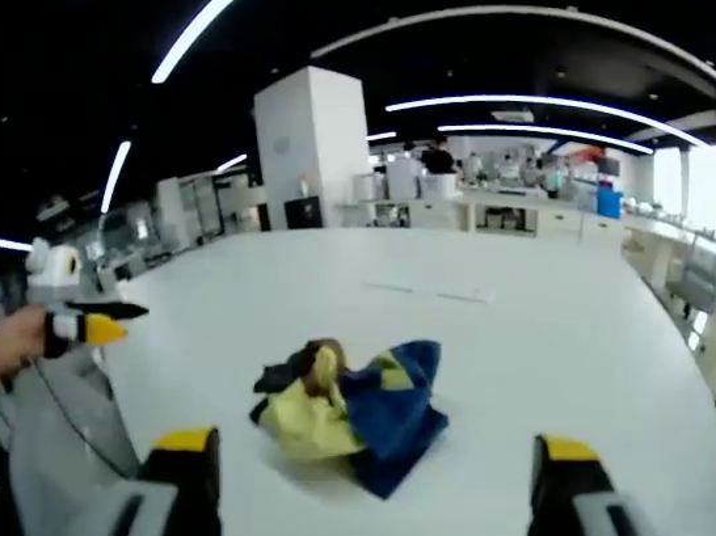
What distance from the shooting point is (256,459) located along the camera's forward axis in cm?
22.5

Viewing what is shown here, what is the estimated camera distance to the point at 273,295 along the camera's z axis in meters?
0.65

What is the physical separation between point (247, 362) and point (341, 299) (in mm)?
243

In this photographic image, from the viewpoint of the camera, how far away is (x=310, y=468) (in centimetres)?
21.1

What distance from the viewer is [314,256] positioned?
941mm

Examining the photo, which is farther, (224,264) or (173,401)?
(224,264)

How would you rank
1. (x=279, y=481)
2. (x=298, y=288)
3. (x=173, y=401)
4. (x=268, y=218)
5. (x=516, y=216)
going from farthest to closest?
1. (x=516, y=216)
2. (x=268, y=218)
3. (x=298, y=288)
4. (x=173, y=401)
5. (x=279, y=481)

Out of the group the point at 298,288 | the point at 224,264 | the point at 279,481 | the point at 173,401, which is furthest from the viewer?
the point at 224,264

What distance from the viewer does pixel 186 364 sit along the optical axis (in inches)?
16.24

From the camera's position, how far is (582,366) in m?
0.27

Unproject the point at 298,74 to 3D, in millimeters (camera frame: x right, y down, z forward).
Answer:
(-734, -2374, 2672)

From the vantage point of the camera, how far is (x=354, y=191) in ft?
9.96

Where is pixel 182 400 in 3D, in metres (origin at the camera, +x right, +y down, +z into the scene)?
(-0.273, 0.191, 0.324)

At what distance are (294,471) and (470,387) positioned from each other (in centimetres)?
22.3

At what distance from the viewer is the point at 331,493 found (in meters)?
0.18

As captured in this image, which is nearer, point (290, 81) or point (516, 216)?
point (290, 81)

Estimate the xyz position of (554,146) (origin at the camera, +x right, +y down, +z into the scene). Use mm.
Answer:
(3947, -2711, 4245)

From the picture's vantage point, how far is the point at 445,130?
5664 mm

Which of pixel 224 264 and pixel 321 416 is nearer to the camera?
pixel 321 416

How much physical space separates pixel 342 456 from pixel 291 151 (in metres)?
3.35

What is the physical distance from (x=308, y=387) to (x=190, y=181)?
6297 millimetres

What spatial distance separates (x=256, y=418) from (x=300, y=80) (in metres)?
3.47

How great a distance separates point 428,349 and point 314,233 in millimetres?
1162
